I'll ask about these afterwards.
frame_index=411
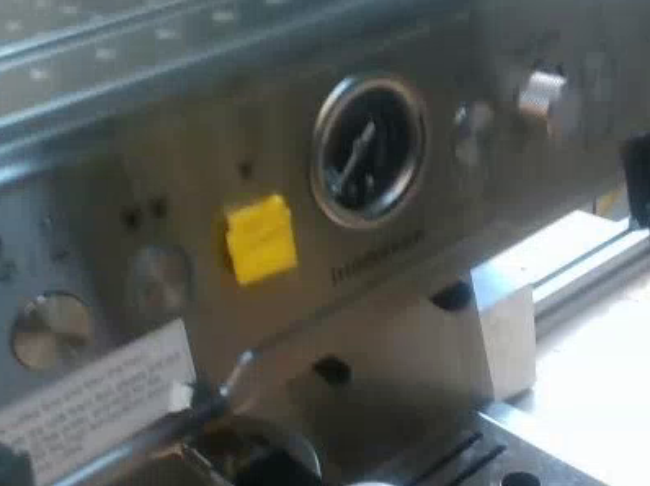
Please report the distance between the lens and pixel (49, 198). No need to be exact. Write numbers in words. Two hundred twenty-four millimetres
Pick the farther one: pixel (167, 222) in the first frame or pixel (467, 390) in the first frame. Pixel (467, 390) in the first frame
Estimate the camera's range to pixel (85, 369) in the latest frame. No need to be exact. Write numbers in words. Two hundred forty-three millimetres
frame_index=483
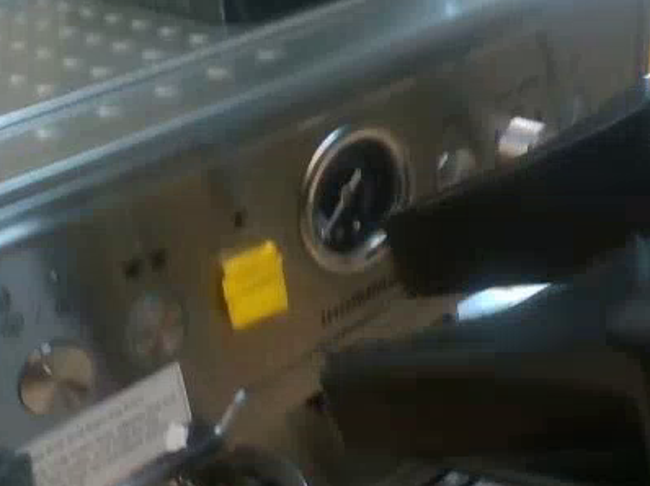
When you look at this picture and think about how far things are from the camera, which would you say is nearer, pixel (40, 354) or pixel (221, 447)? Pixel (40, 354)
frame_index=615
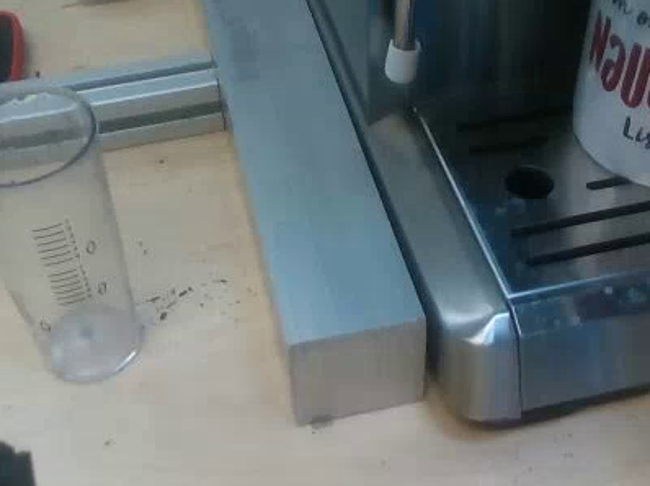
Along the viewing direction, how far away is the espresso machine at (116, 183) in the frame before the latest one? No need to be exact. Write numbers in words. Two hundred forty-four millimetres
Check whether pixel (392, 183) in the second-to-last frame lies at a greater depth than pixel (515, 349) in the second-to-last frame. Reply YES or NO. YES
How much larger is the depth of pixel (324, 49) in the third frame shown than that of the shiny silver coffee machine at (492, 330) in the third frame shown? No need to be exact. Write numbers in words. One hundred twenty millimetres
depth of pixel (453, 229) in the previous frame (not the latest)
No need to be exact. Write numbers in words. Two hundred fifty millimetres
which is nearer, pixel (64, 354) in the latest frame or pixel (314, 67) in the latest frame Pixel (64, 354) in the latest frame
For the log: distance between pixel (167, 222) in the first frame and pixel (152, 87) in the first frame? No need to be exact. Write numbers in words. Thirty-four millimetres
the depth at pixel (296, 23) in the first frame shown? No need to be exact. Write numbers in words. Two hundred sixty-five millimetres
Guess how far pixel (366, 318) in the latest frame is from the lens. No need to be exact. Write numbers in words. Three hundred fifty-four millimetres
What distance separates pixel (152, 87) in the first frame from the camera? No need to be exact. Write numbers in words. Two hundred thirty-seven millimetres
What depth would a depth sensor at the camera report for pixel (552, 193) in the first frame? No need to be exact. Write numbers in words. Three hundred sixty millimetres
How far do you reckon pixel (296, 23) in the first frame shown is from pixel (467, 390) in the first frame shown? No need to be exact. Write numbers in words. Three hundred eight millimetres
